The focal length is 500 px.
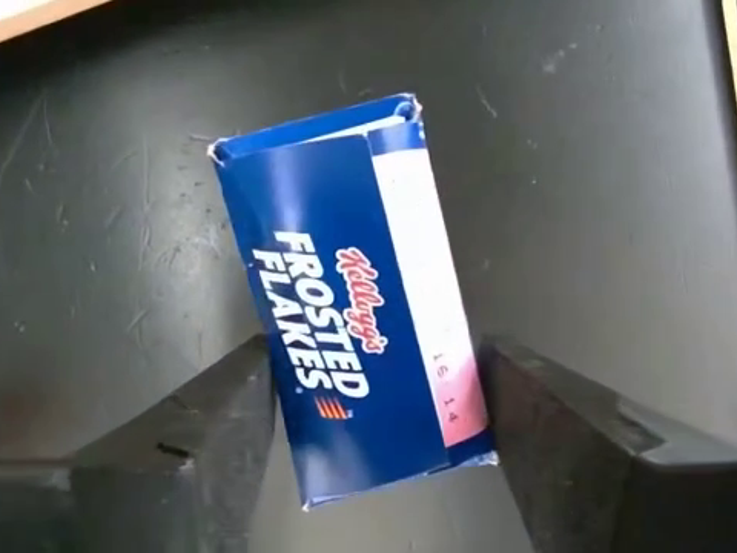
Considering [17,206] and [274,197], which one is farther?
[17,206]

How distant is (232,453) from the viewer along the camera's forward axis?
0.071 m

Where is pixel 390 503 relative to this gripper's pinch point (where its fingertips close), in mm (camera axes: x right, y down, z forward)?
(5, 83, 115)

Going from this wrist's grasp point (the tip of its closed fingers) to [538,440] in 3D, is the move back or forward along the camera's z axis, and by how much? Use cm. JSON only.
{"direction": "back", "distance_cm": 2.8}

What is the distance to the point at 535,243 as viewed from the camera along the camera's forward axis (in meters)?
0.221

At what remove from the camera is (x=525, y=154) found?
217 millimetres

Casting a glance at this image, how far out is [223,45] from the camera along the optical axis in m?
0.201

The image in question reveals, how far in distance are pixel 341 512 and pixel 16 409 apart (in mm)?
148

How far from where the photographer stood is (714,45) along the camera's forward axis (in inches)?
8.68

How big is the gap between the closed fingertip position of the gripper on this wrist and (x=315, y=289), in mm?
29

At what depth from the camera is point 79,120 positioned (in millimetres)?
198

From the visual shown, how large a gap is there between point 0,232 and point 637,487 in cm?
23.4

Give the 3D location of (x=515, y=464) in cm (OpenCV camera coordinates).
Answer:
(2.6, 3.3, 9.0)

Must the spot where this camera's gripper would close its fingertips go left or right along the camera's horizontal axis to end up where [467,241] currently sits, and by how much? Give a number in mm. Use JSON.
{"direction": "right", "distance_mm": 37}

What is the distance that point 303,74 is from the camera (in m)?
0.205

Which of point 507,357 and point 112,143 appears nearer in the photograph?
point 507,357

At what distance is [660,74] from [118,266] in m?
0.245

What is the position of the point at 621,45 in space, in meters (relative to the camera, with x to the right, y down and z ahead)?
(0.108, -0.099, 0.217)

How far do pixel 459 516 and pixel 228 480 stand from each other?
188 mm

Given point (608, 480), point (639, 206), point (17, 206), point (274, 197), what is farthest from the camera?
point (639, 206)

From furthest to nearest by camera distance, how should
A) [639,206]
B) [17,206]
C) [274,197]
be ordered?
[639,206], [17,206], [274,197]

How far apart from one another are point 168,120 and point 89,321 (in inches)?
3.56

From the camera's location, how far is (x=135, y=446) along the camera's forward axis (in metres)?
0.059

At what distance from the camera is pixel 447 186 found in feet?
0.704

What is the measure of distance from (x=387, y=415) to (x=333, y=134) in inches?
2.03

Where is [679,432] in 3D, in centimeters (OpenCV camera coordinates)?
(4.0, 2.0, 6.6)
